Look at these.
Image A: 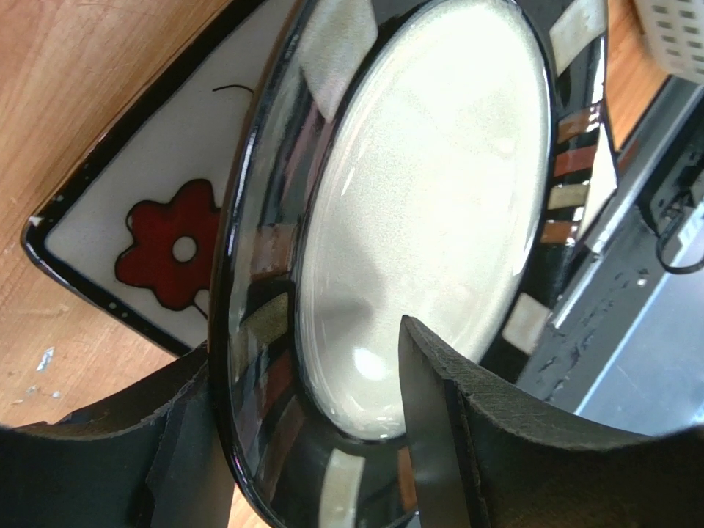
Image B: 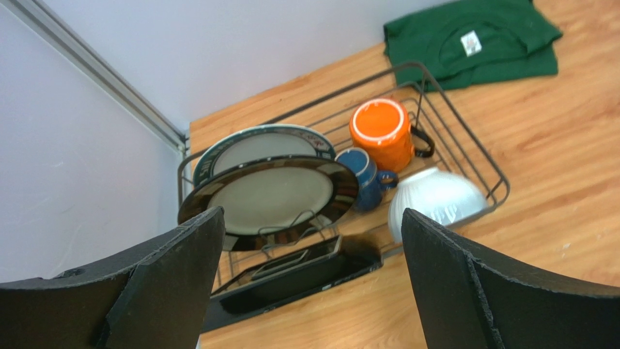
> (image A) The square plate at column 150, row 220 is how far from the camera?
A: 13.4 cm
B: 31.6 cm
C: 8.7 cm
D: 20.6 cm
A
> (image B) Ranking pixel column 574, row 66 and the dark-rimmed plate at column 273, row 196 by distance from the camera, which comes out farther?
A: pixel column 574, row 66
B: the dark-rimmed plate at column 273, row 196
A
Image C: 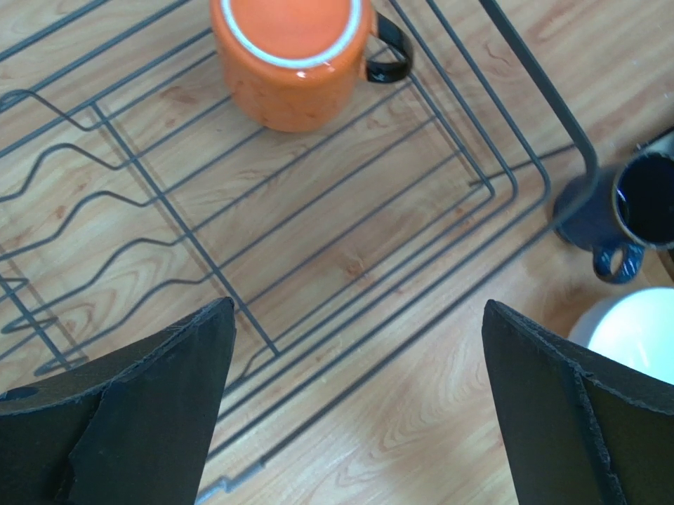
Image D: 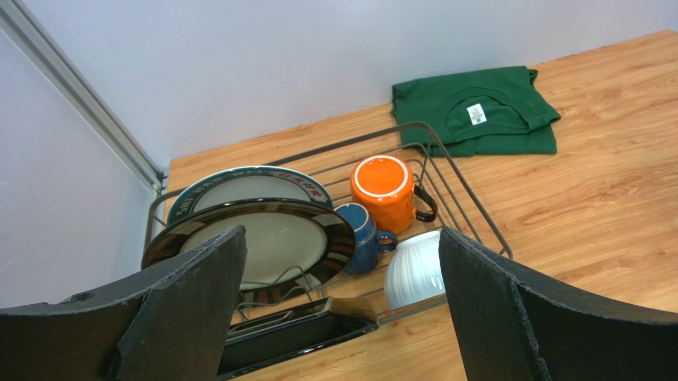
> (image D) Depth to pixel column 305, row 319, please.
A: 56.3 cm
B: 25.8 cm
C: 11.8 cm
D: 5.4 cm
B
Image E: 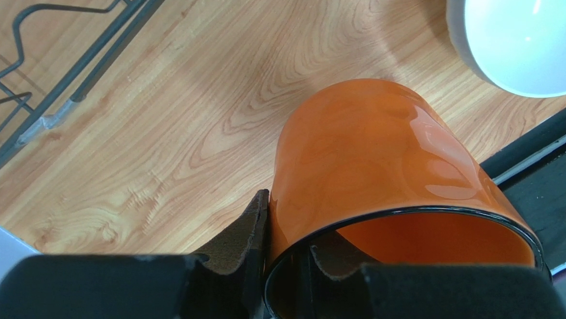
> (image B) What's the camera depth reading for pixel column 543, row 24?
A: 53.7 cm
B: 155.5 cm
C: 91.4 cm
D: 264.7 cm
A
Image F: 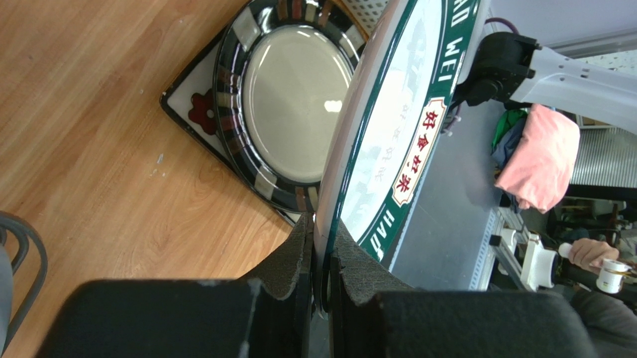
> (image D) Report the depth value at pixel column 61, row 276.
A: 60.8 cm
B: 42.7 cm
B
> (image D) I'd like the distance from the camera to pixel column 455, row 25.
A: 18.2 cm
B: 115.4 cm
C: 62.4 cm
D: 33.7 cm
C
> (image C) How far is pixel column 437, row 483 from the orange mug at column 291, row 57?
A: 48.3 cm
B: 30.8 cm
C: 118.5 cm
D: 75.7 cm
B
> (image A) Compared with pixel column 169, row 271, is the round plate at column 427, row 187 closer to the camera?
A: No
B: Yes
A
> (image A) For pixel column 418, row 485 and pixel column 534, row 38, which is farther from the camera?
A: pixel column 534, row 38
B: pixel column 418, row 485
A
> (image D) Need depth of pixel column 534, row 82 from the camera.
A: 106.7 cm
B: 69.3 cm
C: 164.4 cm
B
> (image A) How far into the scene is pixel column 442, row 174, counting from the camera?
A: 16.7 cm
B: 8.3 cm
A
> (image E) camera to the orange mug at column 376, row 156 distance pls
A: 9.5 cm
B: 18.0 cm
A
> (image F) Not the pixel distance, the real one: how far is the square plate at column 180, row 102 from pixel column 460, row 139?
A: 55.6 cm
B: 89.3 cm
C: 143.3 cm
A
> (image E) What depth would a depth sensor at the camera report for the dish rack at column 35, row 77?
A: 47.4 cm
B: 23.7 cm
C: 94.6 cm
B
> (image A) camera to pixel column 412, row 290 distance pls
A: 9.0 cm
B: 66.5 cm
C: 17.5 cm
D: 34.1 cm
C
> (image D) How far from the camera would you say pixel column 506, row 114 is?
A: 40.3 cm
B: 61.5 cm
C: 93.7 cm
B
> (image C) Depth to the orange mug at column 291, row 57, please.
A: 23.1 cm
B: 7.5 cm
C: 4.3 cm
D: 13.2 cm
A
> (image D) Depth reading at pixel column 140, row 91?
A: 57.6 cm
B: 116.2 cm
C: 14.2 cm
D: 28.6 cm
A
